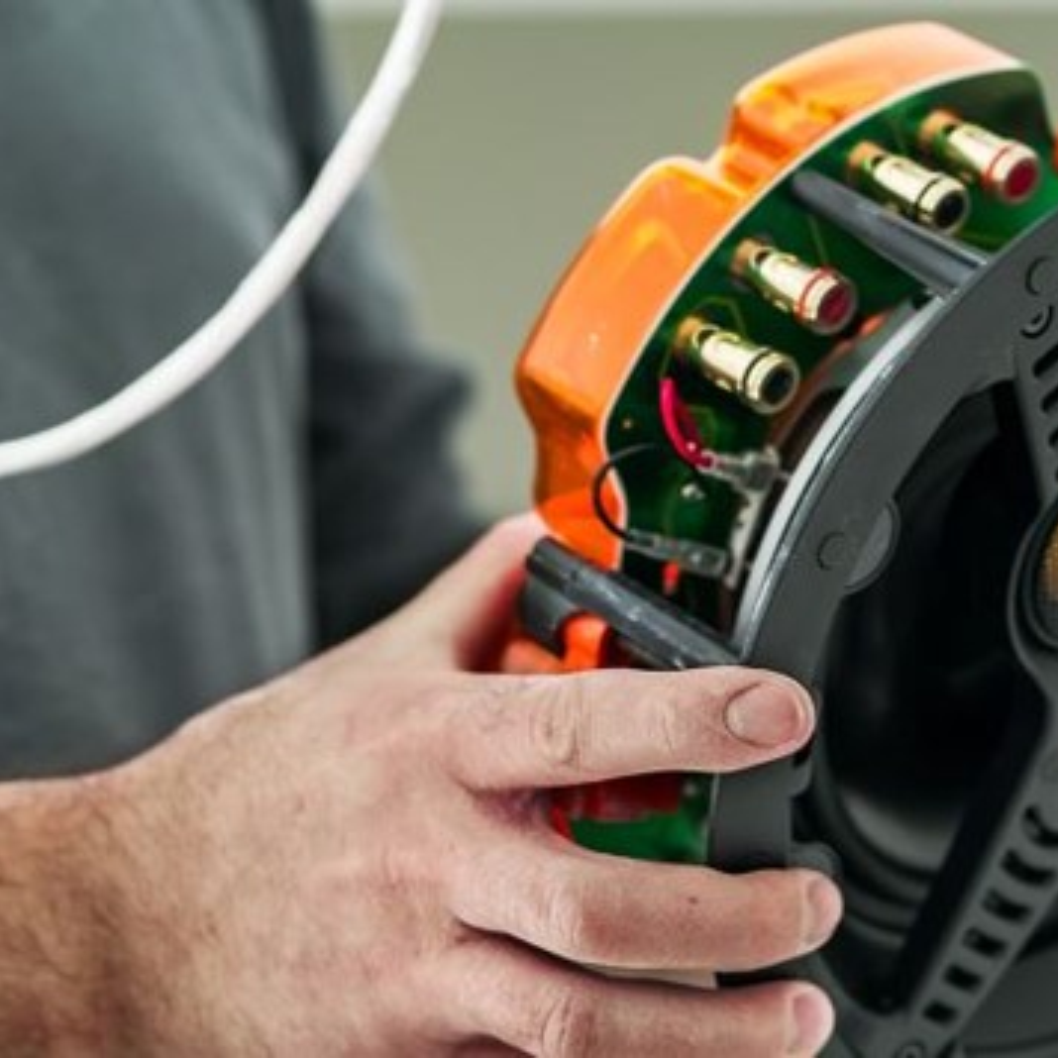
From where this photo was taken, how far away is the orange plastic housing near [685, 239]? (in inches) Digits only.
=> 33.3
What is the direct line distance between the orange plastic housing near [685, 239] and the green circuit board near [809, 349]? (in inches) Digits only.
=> 1.4
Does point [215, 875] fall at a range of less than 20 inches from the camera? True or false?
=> False
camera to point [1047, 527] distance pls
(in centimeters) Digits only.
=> 83.6
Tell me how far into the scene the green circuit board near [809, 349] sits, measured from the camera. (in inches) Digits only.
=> 33.5
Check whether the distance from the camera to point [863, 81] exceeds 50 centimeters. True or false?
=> True
